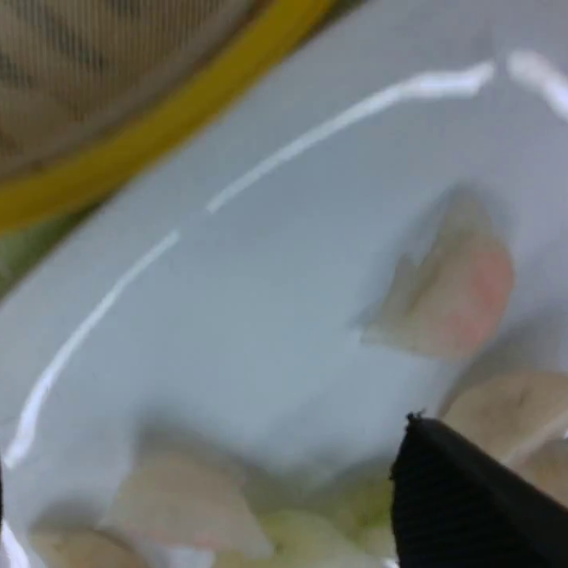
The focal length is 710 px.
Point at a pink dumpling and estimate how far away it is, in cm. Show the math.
Position in the image: (457, 297)
Endpoints: (416, 353), (491, 217)
Apparent size = √((491 - 416)² + (353 - 217)²) = 155 px
Real size ≈ 4.2 cm
Distance from the camera = focal length · real size / apparent size = 710 · 4.2 / 155 = 19.2 cm
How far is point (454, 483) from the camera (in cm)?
9.6
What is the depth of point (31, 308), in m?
0.19
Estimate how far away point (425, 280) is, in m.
0.20
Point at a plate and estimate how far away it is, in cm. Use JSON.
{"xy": [275, 316], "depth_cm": 19.4}
